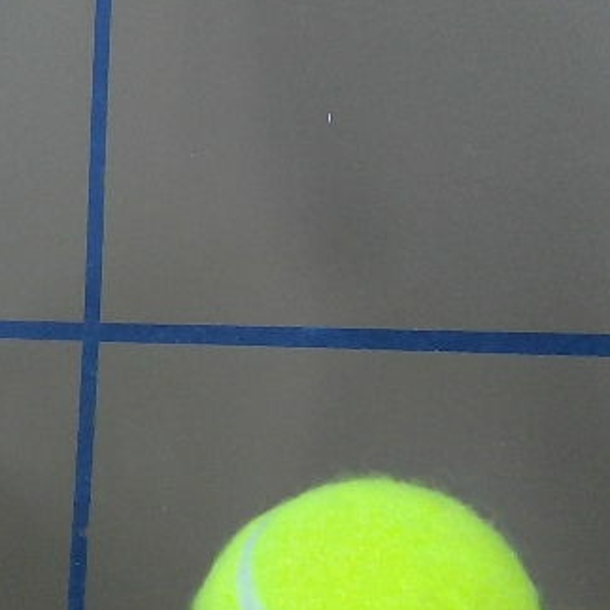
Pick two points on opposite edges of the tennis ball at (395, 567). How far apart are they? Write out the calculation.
True size ≈ 5.3 cm
Edges: (212, 567), (522, 567)
Apparent size = 522 − 212 = 310 px
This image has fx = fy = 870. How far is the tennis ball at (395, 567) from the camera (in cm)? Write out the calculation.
Depth = focal length × true size / apparent size = 870 × 5.3 / 310 = 14.9 cm
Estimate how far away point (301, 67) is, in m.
0.45
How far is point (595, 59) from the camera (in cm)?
40.6
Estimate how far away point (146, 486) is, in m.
0.45
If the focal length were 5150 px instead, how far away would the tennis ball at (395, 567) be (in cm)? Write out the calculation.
Depth = focal length × true size / apparent size = 5150 × 5.3 / 310 = 88.0 cm
